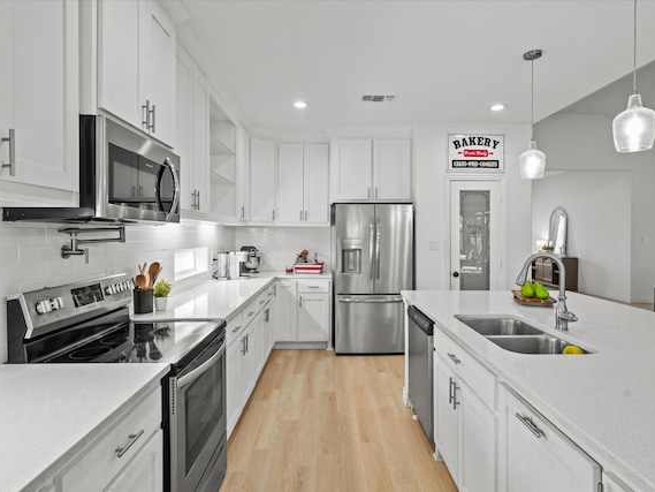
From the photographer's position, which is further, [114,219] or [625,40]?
[625,40]

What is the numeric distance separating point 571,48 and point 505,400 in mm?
2603

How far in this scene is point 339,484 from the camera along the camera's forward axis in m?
2.15

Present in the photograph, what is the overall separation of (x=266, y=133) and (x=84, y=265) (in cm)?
339

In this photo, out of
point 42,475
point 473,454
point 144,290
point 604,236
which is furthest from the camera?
point 604,236

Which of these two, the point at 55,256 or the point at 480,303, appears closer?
the point at 55,256

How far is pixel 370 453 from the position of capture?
2.46 metres

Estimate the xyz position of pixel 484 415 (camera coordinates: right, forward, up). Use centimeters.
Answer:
(65, 157, -70)

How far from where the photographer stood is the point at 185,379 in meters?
1.54

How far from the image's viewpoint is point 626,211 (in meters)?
7.52

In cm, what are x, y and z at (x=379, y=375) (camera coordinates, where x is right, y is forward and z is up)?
(53, 386, -130)

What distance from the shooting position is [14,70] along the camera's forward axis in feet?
3.60

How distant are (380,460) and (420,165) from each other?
3.22m

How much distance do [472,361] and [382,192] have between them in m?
3.24

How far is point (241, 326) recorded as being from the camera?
2.73 meters

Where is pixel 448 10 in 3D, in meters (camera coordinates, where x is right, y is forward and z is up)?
(0.72, 2.26, 1.39)

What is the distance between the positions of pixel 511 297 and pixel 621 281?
6608 millimetres

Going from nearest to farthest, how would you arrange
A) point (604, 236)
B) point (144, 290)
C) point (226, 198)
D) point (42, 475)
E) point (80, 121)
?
point (42, 475) → point (80, 121) → point (144, 290) → point (226, 198) → point (604, 236)

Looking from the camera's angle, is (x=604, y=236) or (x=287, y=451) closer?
(x=287, y=451)

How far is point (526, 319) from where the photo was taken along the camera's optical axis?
204 cm

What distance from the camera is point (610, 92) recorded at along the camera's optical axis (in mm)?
4855

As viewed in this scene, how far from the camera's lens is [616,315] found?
2.14 meters

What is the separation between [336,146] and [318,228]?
1160mm
